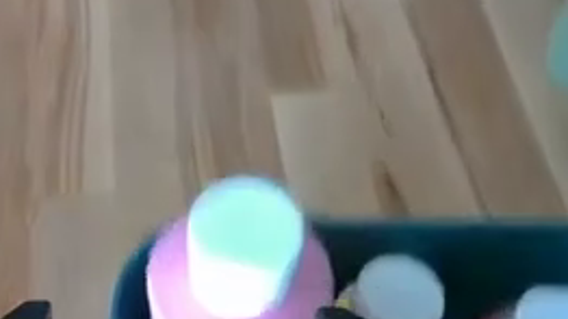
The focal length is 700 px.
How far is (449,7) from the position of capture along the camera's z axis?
45.3cm

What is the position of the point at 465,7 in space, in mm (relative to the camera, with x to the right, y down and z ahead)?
(102, -88, 453)

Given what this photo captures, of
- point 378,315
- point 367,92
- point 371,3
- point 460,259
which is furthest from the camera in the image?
point 371,3

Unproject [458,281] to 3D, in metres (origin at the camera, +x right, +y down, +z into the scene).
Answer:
(0.064, 0.046, 0.282)

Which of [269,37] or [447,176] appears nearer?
[447,176]

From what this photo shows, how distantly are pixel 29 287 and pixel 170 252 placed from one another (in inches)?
6.66

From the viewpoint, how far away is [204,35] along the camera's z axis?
1.396 feet

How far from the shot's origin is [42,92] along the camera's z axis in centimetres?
39.1

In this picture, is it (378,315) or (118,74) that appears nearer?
(378,315)

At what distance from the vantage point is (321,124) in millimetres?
395

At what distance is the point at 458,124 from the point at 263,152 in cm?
10.4

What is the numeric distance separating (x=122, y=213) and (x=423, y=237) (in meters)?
0.15

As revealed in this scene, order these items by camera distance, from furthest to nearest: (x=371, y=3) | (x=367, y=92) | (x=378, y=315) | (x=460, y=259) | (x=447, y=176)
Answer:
(x=371, y=3)
(x=367, y=92)
(x=447, y=176)
(x=460, y=259)
(x=378, y=315)

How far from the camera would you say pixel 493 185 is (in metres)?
0.38

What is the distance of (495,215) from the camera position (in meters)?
0.37

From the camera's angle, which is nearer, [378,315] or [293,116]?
[378,315]

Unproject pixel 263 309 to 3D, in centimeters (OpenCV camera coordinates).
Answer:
(-0.5, 3.7, 17.4)

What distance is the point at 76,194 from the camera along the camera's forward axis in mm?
354

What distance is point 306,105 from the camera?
1.320ft

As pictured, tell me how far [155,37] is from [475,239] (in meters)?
0.23

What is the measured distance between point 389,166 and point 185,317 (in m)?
0.23

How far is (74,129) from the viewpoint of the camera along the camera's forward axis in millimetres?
378
